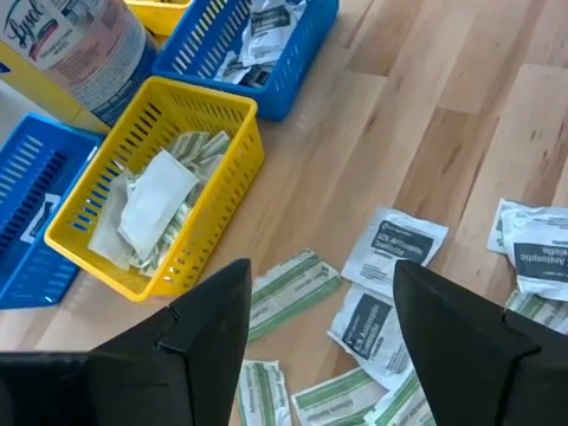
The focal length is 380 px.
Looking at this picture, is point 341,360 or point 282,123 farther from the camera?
point 282,123

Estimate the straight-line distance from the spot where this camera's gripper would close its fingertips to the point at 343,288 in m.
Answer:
0.147

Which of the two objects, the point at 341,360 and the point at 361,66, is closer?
the point at 341,360

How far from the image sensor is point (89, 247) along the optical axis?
0.261 metres

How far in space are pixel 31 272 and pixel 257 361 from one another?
0.185 m

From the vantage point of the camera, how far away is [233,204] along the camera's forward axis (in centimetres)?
29.1

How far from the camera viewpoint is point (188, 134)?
13.10 inches

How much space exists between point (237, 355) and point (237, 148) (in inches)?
7.34

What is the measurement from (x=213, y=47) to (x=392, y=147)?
0.191 metres

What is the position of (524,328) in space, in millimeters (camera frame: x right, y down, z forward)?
(42, 20, 66)

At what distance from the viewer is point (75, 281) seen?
331 millimetres

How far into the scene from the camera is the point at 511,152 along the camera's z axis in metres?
0.247

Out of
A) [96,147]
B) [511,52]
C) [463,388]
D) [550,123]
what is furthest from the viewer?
[96,147]

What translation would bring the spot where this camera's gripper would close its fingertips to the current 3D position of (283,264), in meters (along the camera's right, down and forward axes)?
(-0.012, 0.016, 0.156)

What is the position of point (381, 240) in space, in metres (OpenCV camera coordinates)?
(0.064, 0.018, 0.252)

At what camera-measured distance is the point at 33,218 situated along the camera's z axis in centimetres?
37.3

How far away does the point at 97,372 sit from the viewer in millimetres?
36

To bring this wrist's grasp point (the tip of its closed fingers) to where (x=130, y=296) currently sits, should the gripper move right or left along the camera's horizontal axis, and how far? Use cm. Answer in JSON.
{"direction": "left", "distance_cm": 10.5}

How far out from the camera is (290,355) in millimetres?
245

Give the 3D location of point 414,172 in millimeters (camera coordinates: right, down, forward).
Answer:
(91, -28, 265)

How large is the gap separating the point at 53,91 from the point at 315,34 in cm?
20.3

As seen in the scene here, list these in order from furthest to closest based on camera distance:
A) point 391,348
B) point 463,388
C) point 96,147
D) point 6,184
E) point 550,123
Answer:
point 6,184 > point 96,147 > point 550,123 > point 391,348 > point 463,388

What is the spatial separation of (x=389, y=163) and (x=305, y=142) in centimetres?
7.0

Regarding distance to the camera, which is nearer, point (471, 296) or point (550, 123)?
point (471, 296)

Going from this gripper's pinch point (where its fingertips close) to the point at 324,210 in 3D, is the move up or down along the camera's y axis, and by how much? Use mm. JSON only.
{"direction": "up", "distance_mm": 22}

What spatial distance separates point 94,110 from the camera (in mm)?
298

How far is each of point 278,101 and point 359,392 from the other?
8.19 inches
